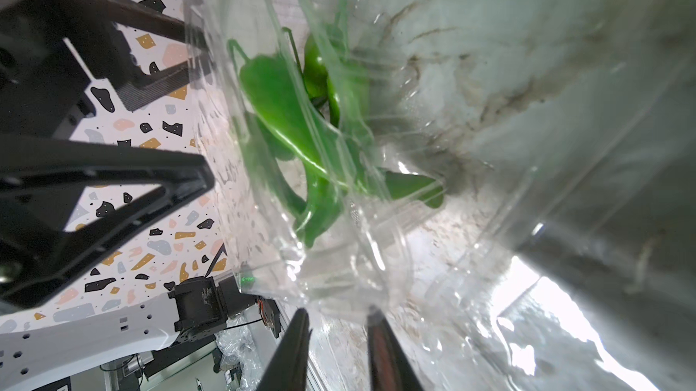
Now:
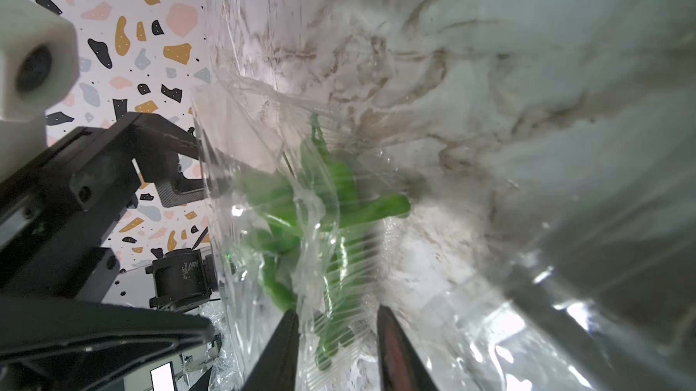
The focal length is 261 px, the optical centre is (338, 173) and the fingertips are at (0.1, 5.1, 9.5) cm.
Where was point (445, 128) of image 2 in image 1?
[426, 124]
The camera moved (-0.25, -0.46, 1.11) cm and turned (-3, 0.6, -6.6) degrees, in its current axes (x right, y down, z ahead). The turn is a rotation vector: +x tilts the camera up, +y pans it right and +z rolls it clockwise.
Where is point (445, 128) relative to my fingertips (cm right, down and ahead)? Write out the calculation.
Same point in image 1: (426, 124)
Lens distortion: small, but non-square pixels can throw off triangulation
Depth by eye ≈ 9.9 cm
Right of the camera = (x - centre x) · depth / focal length = (445 - 338) · 9.9 / 261 = 4.1 cm
Down from the camera = (y - centre y) · depth / focal length = (128 - 173) · 9.9 / 261 = -1.7 cm
From the fingertips = (right, down, depth) - fingertips = (4.1, -1.7, 9.9) - (0.1, 5.1, 9.5) = (4.0, -6.8, 0.4) cm
Between the fingers? no
